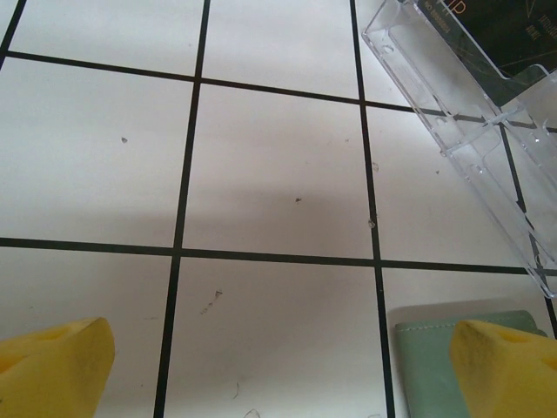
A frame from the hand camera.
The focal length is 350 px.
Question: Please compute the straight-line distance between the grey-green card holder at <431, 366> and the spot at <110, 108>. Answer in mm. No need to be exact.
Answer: 204

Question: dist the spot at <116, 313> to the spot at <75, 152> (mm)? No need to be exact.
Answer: 80

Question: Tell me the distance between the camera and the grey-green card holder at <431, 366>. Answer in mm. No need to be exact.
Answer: 161

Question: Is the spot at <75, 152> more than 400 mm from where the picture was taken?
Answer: No

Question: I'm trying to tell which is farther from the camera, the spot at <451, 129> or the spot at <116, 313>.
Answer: spot at <451, 129>

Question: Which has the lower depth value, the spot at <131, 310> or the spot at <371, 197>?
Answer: spot at <131, 310>

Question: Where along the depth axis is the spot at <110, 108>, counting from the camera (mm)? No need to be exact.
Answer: 178

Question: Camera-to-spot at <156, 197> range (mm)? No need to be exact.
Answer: 166

